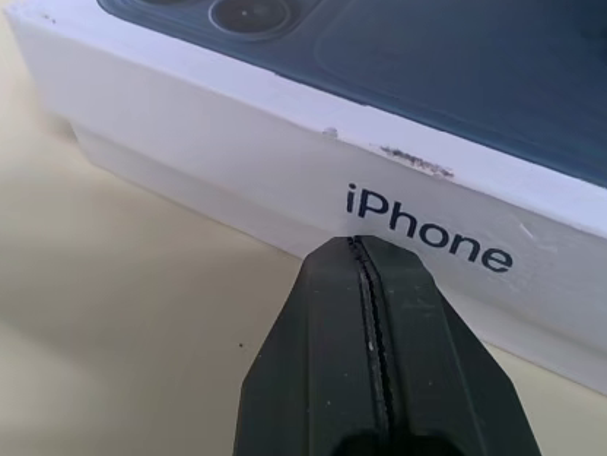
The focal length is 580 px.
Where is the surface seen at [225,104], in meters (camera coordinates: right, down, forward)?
(-0.013, -0.020, 0.092)

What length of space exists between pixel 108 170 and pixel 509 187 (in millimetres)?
96

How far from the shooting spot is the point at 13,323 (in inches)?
4.72

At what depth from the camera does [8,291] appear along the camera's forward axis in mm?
124

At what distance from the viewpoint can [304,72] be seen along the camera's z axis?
9.4 centimetres

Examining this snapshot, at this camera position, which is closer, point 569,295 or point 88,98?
point 569,295

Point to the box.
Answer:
(148, 162)

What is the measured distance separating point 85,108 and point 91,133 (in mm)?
11

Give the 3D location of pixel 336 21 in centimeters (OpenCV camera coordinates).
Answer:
(0.6, -3.8, 10.5)

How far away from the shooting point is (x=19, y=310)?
0.399ft

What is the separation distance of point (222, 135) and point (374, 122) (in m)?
0.03

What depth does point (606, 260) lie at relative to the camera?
78 mm

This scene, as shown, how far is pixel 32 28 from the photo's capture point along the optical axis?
0.10 m

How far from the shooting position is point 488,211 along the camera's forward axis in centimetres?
8.1

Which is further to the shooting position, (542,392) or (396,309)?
(542,392)

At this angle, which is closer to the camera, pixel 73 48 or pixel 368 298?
pixel 368 298

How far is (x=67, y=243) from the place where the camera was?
0.13 metres

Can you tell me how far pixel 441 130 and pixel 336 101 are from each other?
17 millimetres
